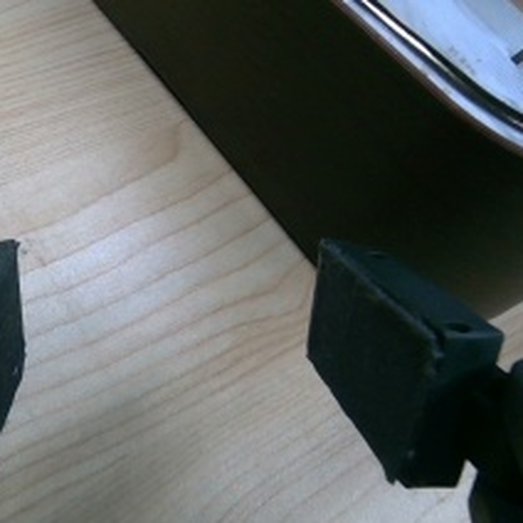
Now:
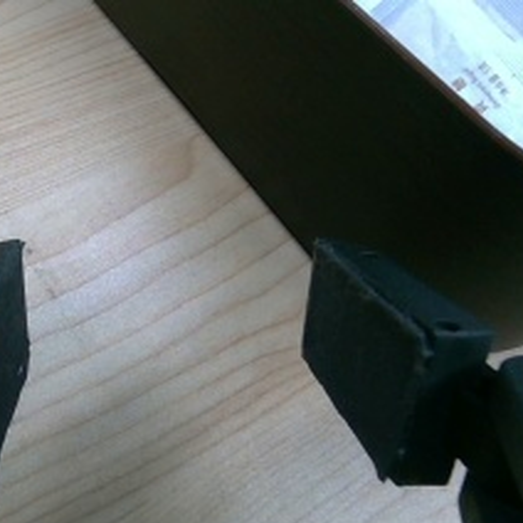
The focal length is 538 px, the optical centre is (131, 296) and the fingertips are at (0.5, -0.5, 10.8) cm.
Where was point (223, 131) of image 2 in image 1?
[210, 119]
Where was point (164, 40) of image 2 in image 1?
[154, 30]
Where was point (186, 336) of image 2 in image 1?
[170, 304]
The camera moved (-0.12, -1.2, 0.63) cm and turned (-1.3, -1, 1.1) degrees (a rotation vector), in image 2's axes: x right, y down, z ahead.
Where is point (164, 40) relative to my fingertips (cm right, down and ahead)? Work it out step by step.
Same point in image 1: (154, 30)
Lens distortion: small
Corrected for the turn = (154, 30) rotated by (1.3, 1, -1.1) degrees = (158, 14)
Parallax in y = 14 - 40 = -26 px
Pixels from centre = 14 - 296 = -282 px
Depth = (focal length * move down - pixels from centre * move ahead) / parallax = (538 * (-1.2) - (-282) * 0.63) / (-26) = (-645.6 - (-177.66)) / (-26) = -467.94 / (-26) = 18.0 cm
Right of the camera = (x - centre x) * depth / focal length = (164 - 131) * 18.0 / 538 = 1.1 cm
Down from the camera = (y - centre y) * depth / focal length = (40 - 296) * 18.0 / 538 = -8.6 cm
From the fingertips = (right, down, depth) - fingertips = (1.1, -8.6, 18.0) - (0.5, -0.5, 10.8) = (0.6, -8.1, 7.2) cm
Between the fingers? no
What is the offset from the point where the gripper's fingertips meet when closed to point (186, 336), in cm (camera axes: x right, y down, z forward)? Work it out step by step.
Same point in image 1: (170, 304)
Lens distortion: small
Corrected for the turn = (170, 304) rotated by (1.3, 1, -1.1) degrees = (179, 291)
Parallax in y = 291 - 336 = -45 px
Pixels from centre = 291 - 296 = -5 px
Depth = (focal length * move down - pixels from centre * move ahead) / parallax = (538 * (-1.2) - (-5) * 0.63) / (-45) = (-645.6 - (-3.15)) / (-45) = -642.45 / (-45) = 14.3 cm
Right of the camera = (x - centre x) * depth / focal length = (186 - 131) * 14.3 / 538 = 1.5 cm
Down from the camera = (y - centre y) * depth / focal length = (336 - 296) * 14.3 / 538 = 1.1 cm
From the fingertips = (right, down, depth) - fingertips = (1.5, 1.1, 14.3) - (0.5, -0.5, 10.8) = (1.0, 1.6, 3.5) cm
Between the fingers? no
